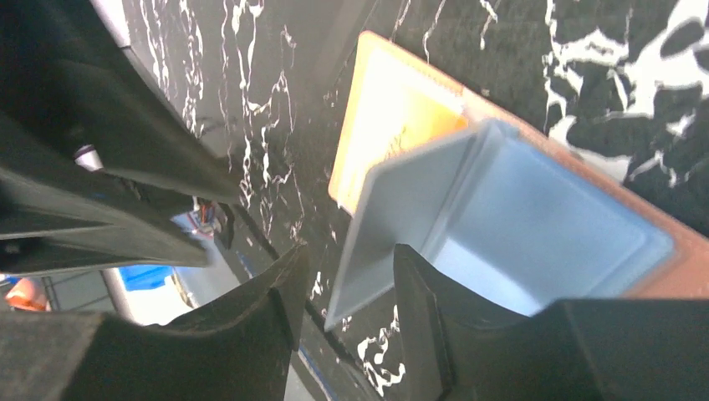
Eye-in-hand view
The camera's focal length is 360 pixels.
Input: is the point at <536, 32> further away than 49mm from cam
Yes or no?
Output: yes
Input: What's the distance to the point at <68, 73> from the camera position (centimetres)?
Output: roughly 14.3cm
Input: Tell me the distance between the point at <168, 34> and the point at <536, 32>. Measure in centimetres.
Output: roughly 41.6cm
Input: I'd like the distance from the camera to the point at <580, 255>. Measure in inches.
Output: roughly 4.8in
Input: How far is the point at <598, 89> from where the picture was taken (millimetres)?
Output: roughly 112mm
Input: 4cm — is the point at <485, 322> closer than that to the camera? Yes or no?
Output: no
